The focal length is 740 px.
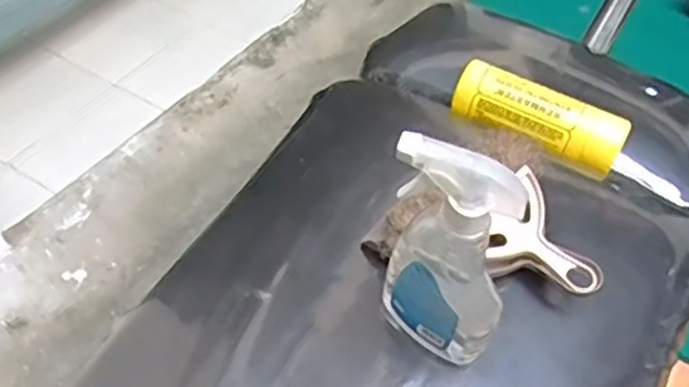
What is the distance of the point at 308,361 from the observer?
24.18 inches

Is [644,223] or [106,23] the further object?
[106,23]

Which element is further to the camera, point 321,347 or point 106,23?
point 106,23

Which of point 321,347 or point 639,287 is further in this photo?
point 639,287

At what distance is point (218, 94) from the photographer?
1709 millimetres

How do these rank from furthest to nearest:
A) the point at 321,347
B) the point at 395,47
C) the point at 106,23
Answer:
1. the point at 106,23
2. the point at 395,47
3. the point at 321,347

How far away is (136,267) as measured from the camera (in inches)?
54.01

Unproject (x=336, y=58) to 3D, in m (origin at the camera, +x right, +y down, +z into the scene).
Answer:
(-0.020, -0.338, 1.843)

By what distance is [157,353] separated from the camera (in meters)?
0.618

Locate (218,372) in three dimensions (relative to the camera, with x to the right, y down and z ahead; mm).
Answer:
(-103, 147, 604)

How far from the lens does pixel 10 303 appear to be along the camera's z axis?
1.286 m

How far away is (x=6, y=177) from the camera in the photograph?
1791mm

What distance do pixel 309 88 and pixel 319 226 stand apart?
1.093 m

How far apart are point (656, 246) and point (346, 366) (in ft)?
1.261

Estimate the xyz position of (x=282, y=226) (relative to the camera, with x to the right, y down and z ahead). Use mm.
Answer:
(-61, 33, 723)

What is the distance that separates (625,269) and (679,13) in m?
1.646

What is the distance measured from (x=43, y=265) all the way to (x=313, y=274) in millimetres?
853

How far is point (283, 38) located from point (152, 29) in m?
0.657

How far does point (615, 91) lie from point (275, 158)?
0.486 m

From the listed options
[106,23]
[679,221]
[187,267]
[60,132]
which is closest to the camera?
[187,267]

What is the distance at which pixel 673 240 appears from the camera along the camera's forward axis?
2.628ft

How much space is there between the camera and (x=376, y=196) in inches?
28.27

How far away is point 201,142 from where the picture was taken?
159.9 centimetres
